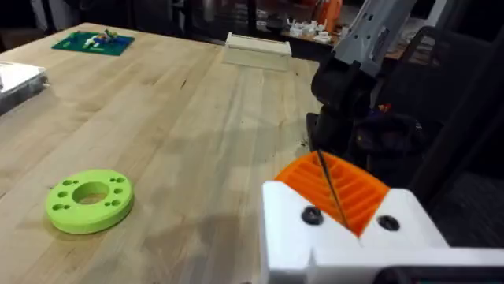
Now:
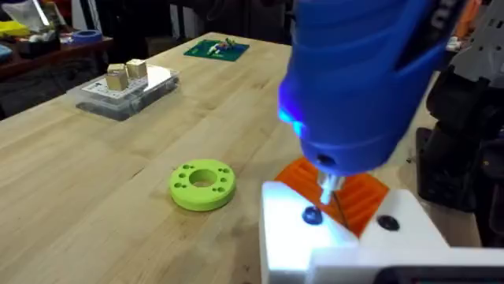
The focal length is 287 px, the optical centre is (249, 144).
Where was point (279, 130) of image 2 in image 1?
[179, 127]
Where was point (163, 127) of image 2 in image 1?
[30, 138]
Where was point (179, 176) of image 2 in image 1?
[59, 195]
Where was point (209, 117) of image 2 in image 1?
[93, 120]
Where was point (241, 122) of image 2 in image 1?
[133, 123]
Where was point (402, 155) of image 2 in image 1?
[297, 139]
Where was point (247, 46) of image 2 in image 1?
[132, 39]
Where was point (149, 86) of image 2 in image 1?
[4, 88]
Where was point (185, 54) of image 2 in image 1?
[54, 47]
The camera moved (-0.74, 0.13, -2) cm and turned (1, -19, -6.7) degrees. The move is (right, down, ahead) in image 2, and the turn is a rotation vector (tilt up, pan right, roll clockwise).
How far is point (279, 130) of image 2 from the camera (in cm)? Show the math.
In image 1: (179, 127)
Lens distortion: small
With the camera's turn undone = (179, 127) rotated by (-1, 19, 6.7) degrees = (278, 130)
Shift in x = 278 - 279 = -1 px, too small to triangulate
Estimated depth ~ 53.5 cm
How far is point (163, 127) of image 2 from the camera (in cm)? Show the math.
In image 1: (30, 138)
Lens distortion: small
With the camera's turn undone = (30, 138) rotated by (-1, 19, 6.7) degrees = (155, 127)
Shift in x = 155 - 163 = -8 px, too small to triangulate
Estimated depth ~ 52.9 cm
